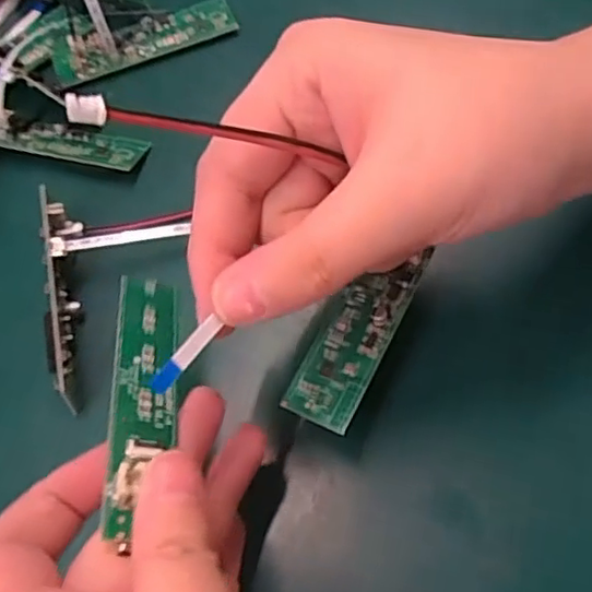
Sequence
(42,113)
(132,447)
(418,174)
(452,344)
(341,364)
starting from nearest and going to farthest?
1. (418,174)
2. (132,447)
3. (341,364)
4. (452,344)
5. (42,113)

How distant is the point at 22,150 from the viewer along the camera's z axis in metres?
0.289

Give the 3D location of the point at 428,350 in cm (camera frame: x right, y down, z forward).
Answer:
(4.9, 2.0, 25.2)

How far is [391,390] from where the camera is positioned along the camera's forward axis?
0.819ft

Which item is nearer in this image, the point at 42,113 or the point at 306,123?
the point at 306,123

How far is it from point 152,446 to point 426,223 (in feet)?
0.292

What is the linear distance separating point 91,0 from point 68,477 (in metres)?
0.204

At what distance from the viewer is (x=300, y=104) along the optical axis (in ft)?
0.540

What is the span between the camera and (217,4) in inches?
12.61

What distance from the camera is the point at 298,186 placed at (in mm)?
181

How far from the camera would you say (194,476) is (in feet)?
0.554

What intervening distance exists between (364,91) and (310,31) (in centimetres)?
2.3

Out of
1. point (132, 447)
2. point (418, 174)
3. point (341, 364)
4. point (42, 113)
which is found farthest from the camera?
point (42, 113)

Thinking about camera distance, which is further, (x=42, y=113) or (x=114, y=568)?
(x=42, y=113)

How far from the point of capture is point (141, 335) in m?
0.205

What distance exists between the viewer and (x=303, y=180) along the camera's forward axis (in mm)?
181

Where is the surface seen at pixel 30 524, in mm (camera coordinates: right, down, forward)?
(-60, 52, 165)

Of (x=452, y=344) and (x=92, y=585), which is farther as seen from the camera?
(x=452, y=344)

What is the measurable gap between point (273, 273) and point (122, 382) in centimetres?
5.8

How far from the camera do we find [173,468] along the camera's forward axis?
16.7 centimetres

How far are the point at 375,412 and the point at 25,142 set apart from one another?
180mm

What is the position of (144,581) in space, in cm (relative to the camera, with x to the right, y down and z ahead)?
(-3.1, 5.8, 14.7)

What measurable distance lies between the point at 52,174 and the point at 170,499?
0.580 feet
